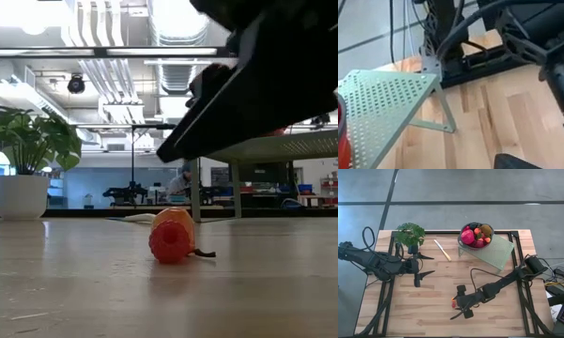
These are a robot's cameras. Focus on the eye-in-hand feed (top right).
Quick one: depth of the dark bowl located at x=338, y=130, in meters? Round it. Tell me briefly. 0.38 m from the camera.
From where this photo was taken, how far away is the pale green perforated stand located at x=385, y=111, in meters? Round it. Tell me briefly. It's 0.52 m away.
Give me the depth of point x=411, y=140. Report lengths in meters. Round it. Tell me briefly. Somewhere near 0.64 m.
Measure the dark bowl located at x=338, y=130 to point x=407, y=78, straight line. Report lengths in meters. Round it. Tell me briefly. 0.21 m
distance from camera to point x=539, y=21, in meters? Round it. Tell me briefly. 0.37 m from the camera.
What depth would a depth sensor at the camera report for point x=371, y=4, in meters? Round it. Tell me briefly. Roughly 3.84 m.
